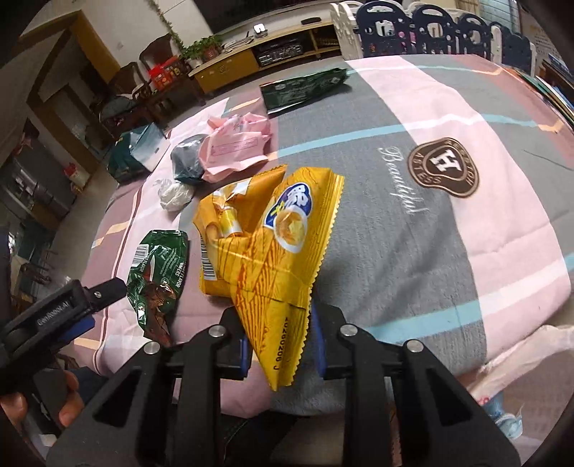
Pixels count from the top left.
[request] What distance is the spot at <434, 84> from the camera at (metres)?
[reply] around 0.238 metres
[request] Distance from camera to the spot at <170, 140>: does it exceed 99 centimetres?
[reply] no
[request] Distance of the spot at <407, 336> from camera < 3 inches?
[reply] no
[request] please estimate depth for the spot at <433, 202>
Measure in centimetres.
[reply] around 15.5 centimetres
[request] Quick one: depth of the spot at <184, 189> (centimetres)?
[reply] around 24.8 centimetres
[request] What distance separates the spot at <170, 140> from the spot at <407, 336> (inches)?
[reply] around 20.7 inches
